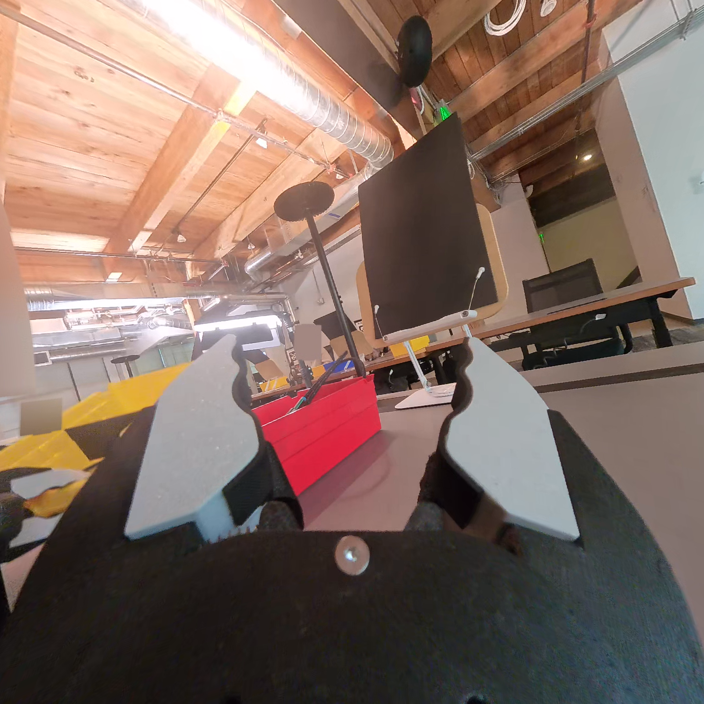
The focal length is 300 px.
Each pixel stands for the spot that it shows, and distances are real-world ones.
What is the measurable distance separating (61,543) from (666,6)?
556.0 centimetres

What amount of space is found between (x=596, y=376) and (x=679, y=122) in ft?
15.350

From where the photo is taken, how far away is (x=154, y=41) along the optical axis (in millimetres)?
2143

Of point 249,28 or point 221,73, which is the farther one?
point 221,73

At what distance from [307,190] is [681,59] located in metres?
4.283

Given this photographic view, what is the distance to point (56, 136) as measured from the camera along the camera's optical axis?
2592 millimetres

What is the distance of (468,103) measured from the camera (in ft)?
11.626

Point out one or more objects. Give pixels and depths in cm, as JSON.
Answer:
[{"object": "light stand", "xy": [327, 266], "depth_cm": 194.0}, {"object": "white stand", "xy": [431, 327], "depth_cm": 61.4}, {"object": "red bin", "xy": [323, 426], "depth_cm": 42.4}, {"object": "grey table", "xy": [609, 419], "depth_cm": 33.1}, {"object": "yellow bin", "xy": [95, 403], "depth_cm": 57.6}]

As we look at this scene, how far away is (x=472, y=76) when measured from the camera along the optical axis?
3387 millimetres

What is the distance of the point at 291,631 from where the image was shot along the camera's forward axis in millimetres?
42

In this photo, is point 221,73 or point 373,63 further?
point 221,73

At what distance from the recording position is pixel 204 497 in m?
0.062

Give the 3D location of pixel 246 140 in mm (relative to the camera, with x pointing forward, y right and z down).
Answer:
(3232, -1154, -2309)

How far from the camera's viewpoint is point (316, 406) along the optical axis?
41.3 centimetres

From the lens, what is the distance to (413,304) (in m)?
0.655

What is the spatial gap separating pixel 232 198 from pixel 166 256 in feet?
5.042

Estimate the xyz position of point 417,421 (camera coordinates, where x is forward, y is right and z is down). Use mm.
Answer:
(532, 117, 125)

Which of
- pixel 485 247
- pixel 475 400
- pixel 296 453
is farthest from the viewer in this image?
pixel 485 247
